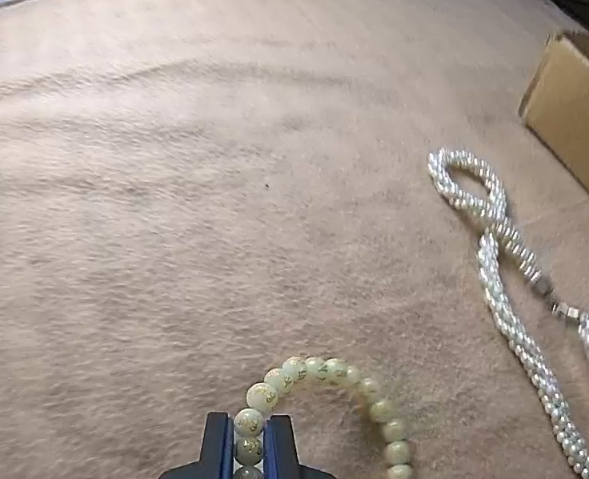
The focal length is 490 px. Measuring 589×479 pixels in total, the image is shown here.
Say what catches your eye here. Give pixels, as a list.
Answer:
- green bead bracelet (350,430)

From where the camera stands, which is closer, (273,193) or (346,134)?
(273,193)

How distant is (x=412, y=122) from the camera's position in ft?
0.855

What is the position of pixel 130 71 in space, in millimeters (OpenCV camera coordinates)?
(-89, -97, 257)

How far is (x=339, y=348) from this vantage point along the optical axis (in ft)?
0.538

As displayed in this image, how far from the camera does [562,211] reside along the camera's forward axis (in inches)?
9.26

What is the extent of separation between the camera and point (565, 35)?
0.828 ft

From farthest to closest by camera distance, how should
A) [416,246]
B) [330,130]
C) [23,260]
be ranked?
[330,130] → [416,246] → [23,260]

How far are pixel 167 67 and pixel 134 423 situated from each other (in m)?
0.200

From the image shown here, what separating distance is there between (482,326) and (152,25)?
0.267 meters

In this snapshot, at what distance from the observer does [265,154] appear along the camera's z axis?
22.3cm

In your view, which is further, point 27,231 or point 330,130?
point 330,130

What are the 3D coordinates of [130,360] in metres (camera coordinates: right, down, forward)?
(-0.052, 0.038, 0.149)

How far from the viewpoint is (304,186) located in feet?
0.699

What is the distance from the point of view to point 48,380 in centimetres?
13.9

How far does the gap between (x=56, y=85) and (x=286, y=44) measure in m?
0.141

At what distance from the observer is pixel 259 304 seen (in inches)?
6.71

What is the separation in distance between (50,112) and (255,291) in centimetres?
14.9
